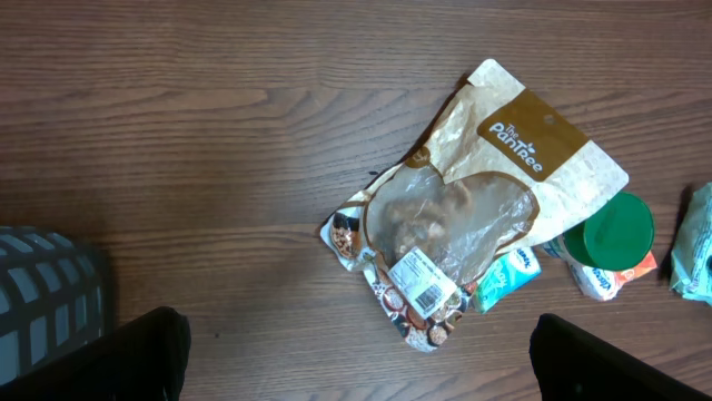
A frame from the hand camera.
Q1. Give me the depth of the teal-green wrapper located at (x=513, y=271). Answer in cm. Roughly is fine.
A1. 33 centimeters

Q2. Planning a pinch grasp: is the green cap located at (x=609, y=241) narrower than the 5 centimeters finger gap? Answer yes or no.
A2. No

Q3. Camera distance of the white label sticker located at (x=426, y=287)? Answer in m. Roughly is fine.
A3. 0.29 meters

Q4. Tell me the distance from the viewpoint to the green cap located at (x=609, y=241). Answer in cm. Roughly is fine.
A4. 29 centimeters

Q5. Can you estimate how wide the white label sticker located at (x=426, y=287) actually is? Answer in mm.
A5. 49 millimeters

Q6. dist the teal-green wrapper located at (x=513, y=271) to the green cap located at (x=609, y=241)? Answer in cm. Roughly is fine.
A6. 8 centimeters

